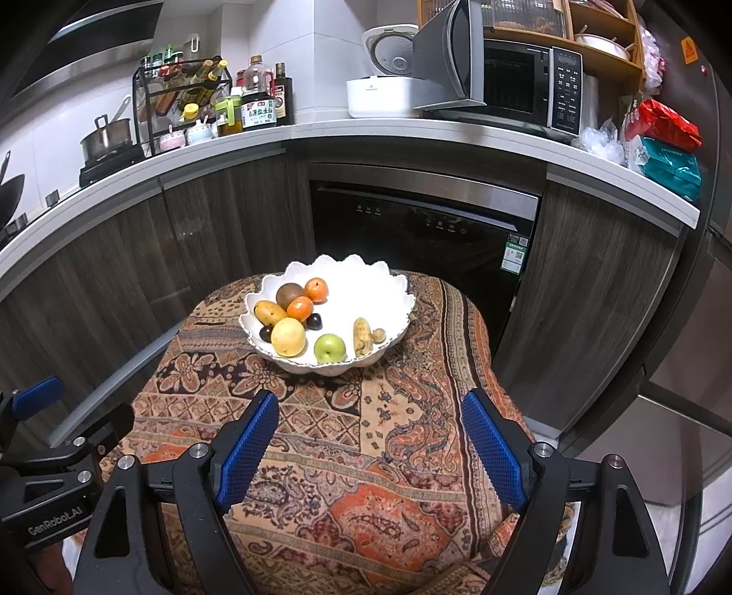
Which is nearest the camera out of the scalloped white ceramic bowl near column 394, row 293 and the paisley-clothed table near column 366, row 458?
paisley-clothed table
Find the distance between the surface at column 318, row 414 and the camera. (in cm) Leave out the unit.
35.9
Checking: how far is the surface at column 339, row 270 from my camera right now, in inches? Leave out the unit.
21.8
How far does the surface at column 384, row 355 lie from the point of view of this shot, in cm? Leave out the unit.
44.4
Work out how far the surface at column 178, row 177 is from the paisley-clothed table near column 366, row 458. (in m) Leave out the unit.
0.628
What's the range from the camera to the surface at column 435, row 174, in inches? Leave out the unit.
20.7
